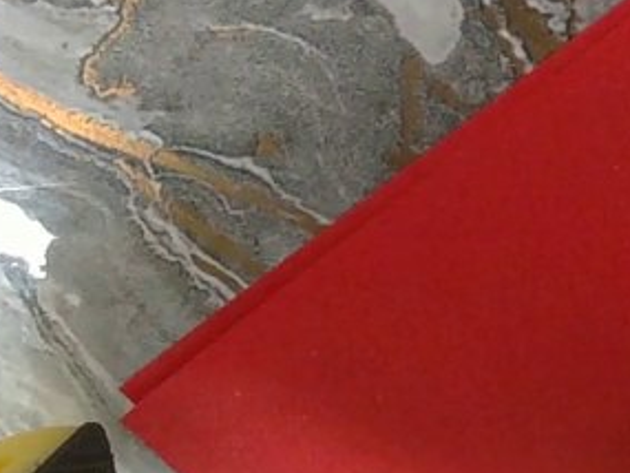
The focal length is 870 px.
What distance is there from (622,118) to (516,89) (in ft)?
0.04

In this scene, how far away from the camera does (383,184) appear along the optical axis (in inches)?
3.53

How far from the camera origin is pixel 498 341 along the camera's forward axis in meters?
0.09

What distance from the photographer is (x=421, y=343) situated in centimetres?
9.4

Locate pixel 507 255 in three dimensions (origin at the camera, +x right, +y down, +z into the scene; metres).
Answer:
(0.020, 0.002, 0.089)

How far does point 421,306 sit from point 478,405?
13mm

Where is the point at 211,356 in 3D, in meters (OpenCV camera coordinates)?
(-0.011, 0.013, 0.099)

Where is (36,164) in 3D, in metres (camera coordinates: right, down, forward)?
(-0.030, -0.008, 0.095)

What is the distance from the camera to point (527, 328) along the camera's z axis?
92 millimetres

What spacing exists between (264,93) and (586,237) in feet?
0.12

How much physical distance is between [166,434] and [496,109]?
0.05 m

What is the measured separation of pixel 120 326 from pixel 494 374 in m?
0.04

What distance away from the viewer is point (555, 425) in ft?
0.31

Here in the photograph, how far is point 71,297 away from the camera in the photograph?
0.10 metres

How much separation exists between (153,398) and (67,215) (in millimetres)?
23

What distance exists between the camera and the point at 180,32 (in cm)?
8.8

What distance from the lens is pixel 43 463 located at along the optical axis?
0.09m

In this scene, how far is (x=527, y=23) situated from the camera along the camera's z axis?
0.08 meters
